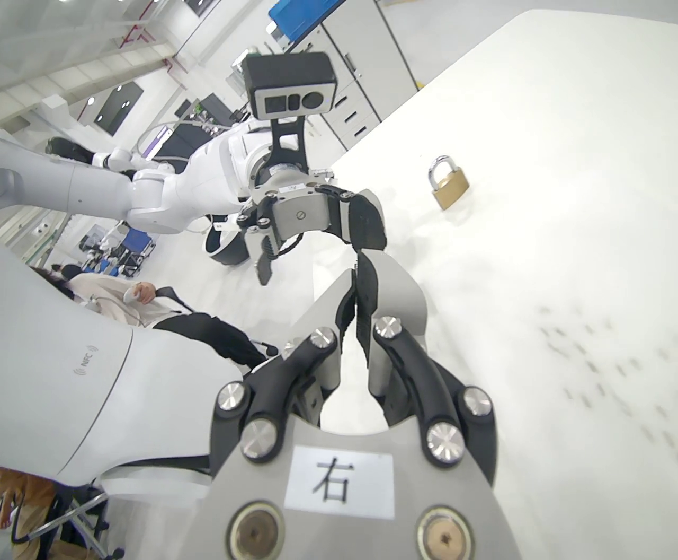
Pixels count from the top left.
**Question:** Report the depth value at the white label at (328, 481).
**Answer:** 50 mm

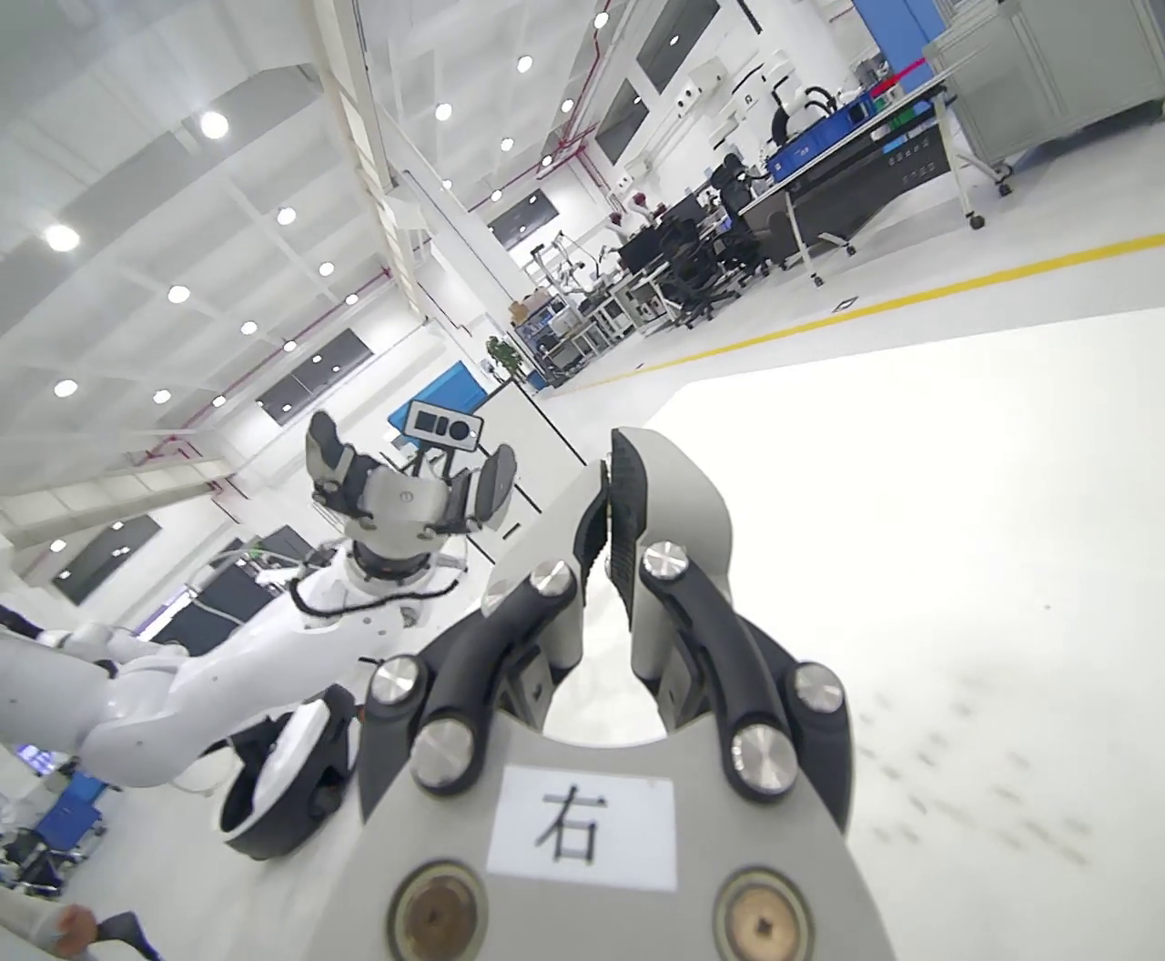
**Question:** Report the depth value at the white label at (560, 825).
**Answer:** 50 mm

